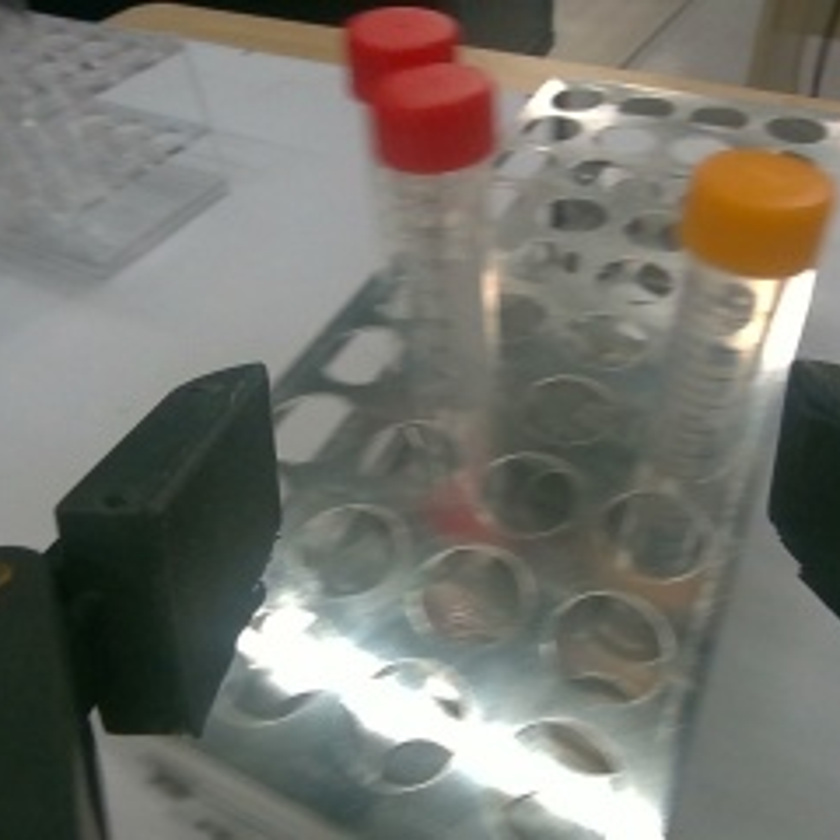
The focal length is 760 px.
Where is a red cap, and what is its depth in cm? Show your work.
Position in the image: (432, 99)
Edge pixels: (377, 122), (492, 115)
Size in the image = √((492 − 377)² + (122 − 115)²) = 115 px
Physical size ≈ 1.8 cm
Depth = focal length × physical size ÷ size in the image = 760 × 1.8 ÷ 115 = 11.9 cm
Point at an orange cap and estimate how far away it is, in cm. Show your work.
Position in the image: (757, 208)
Edge pixels: (692, 192), (825, 234)
Size in the image = √((825 − 692)² + (234 − 192)²) = 139 px
Physical size ≈ 2.0 cm
Depth = focal length × physical size ÷ size in the image = 760 × 2.0 ÷ 139 = 10.9 cm
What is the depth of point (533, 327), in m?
0.174
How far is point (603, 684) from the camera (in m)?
0.116
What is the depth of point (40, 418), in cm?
26.6
